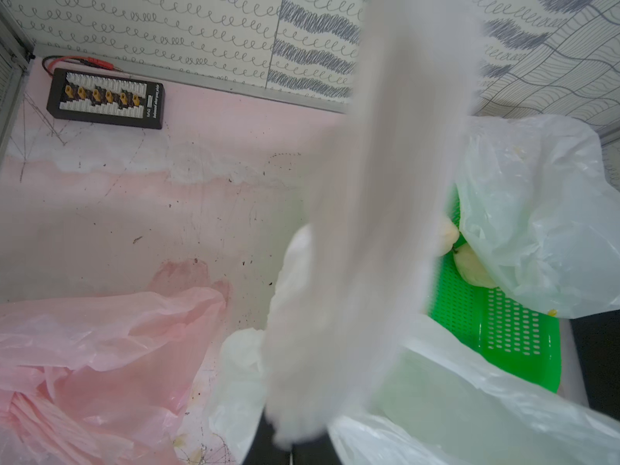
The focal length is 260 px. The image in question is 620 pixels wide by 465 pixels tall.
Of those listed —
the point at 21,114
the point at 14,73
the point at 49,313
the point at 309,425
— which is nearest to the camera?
the point at 309,425

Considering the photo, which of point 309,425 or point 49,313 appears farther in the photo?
point 49,313

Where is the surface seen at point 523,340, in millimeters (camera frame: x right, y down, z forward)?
(321, 152, 423)

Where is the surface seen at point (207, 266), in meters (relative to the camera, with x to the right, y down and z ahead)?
(-0.147, 0.044, 0.364)

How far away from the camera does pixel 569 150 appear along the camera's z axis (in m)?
0.429

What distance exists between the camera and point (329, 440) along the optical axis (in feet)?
0.208

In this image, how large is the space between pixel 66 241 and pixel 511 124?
67.5cm

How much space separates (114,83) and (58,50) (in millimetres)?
122

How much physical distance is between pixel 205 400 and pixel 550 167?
1.903 ft

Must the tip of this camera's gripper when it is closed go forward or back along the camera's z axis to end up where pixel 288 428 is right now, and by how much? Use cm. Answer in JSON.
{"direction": "back", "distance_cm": 3.0}

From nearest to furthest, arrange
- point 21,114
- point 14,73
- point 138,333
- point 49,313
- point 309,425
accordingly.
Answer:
point 309,425
point 49,313
point 138,333
point 21,114
point 14,73

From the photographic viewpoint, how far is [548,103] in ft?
1.856

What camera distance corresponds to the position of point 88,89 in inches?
13.75

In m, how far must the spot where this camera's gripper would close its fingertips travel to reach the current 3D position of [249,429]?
0.067

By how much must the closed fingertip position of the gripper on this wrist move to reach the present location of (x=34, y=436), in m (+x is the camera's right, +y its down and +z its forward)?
(-0.171, 0.075, 0.062)

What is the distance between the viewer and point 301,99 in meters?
0.498

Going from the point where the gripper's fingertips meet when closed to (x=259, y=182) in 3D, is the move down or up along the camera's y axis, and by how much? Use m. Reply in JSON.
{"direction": "up", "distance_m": 0.124}

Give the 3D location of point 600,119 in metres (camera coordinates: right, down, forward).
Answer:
(0.648, -0.239, 0.629)

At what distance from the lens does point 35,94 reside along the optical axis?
340 millimetres

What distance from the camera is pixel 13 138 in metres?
0.322

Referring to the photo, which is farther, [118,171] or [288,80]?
[288,80]

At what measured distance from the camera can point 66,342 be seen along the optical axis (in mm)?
171

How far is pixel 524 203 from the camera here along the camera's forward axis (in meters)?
0.408

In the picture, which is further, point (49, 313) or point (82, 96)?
point (82, 96)

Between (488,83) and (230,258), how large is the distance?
55.5 cm

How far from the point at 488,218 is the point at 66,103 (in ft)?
2.040

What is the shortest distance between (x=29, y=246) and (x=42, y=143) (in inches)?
5.40
